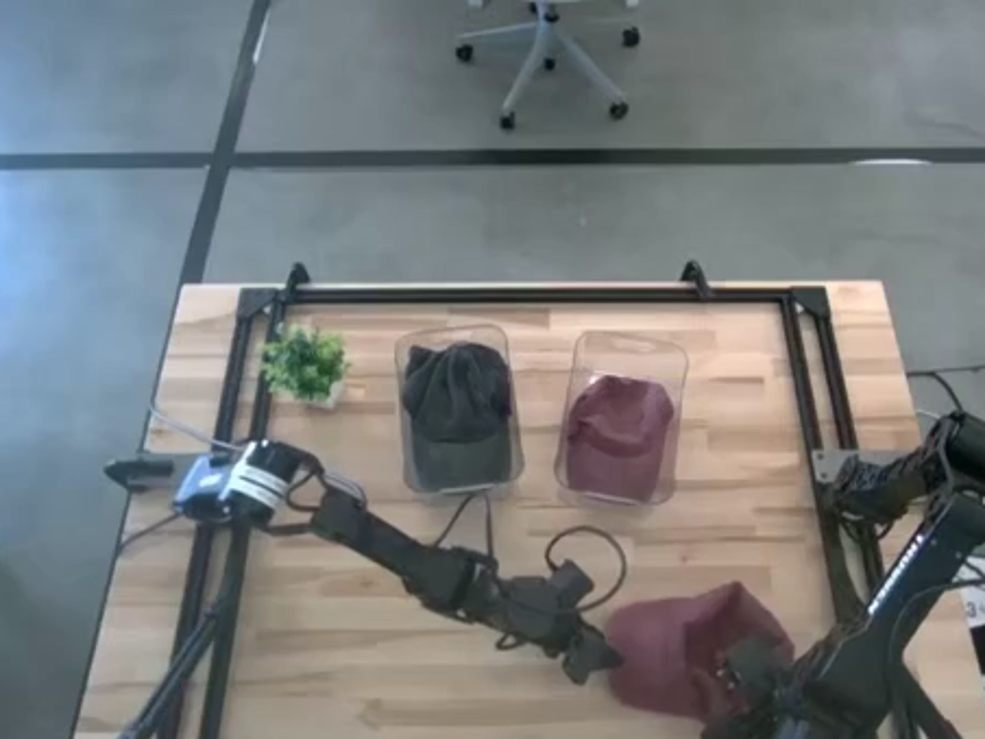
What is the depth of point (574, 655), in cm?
78.8
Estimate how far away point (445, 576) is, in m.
0.802
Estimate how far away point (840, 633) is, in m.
0.666
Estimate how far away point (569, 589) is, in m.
0.842
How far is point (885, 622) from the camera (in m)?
0.636
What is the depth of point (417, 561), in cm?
78.1
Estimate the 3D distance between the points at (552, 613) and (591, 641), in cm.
7.5
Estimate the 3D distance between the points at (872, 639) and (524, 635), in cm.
38.0
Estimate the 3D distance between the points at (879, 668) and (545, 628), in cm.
36.0
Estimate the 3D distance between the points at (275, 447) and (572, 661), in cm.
40.4
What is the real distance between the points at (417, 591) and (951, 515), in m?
0.542
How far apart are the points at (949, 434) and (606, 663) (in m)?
0.459
